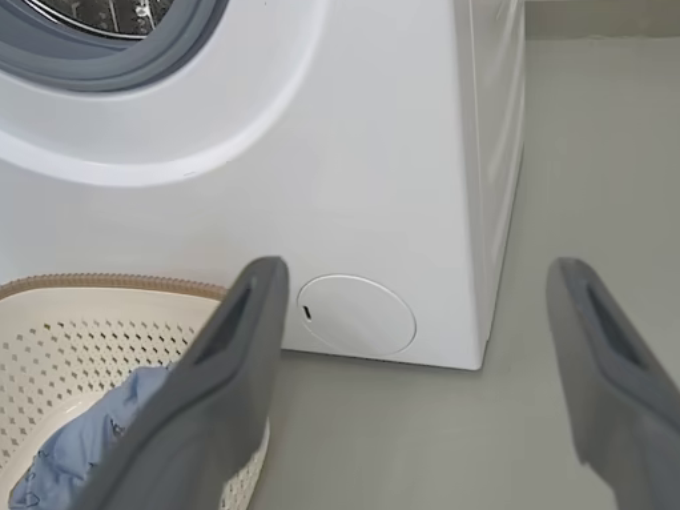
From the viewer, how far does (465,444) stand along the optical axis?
0.57m

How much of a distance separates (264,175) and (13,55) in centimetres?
22.1

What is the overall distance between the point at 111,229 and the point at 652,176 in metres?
0.61

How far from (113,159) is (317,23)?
245 millimetres

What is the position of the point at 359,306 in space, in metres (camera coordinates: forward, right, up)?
(0.578, 0.018, -0.044)

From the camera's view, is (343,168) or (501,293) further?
(501,293)

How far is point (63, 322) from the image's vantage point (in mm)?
643

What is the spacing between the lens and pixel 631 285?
0.66m

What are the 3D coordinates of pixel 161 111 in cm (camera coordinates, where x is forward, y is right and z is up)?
(51.3, -13.8, 11.1)

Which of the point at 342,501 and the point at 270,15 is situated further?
the point at 342,501

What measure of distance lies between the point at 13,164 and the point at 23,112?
4.8cm

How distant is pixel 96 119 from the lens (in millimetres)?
539

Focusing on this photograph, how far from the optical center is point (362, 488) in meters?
0.56

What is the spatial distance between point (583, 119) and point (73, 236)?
661mm

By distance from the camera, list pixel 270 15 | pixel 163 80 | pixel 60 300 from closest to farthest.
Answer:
pixel 270 15
pixel 163 80
pixel 60 300

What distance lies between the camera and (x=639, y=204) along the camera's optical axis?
741 mm

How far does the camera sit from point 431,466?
55.8cm

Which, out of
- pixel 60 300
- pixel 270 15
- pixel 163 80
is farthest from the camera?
pixel 60 300

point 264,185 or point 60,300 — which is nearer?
point 264,185

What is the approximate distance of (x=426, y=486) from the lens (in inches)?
21.53

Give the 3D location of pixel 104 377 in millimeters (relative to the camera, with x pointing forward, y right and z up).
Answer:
(673, -225, -116)

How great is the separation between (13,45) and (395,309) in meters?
0.37

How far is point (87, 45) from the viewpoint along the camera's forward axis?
0.52 m
